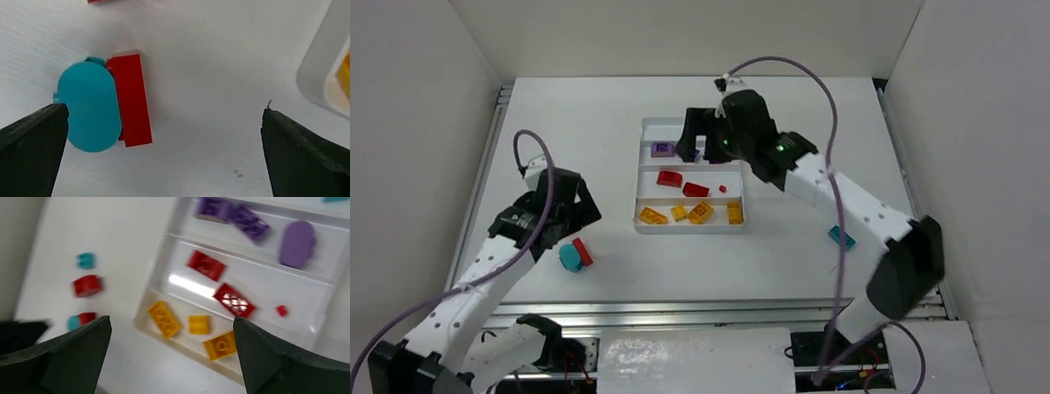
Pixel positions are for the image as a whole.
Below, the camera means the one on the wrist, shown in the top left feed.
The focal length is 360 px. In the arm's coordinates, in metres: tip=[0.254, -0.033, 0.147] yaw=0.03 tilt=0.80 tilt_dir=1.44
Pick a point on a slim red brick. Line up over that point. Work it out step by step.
Slim red brick: at (129, 99)
Going straight down, the gripper lands at: (145, 85)
Offset right in the picture ≈ -0.010 m
Offset up in the picture ≈ -0.010 m
Picture right, in the arm's axes = (cos(yaw), sin(yaw)) = (cos(0.03), sin(0.03)) = (1.000, 0.030)
Picture up, in the arm's axes = (-sin(yaw), cos(yaw)) = (-0.030, 1.000)
Move = offset right × picture right + offset up × picture up = -0.010 × (1.000, 0.030) + (-0.010) × (-0.030, 1.000) = (-0.010, -0.010) m
New position = tip + move = (0.254, -0.033) + (-0.010, -0.010) = (0.244, -0.043) m
Length of the move = √((-0.010)² + (-0.010)²) = 0.014 m
Already lined up (within 0.02 m)? 0.014 < 0.02, so yes
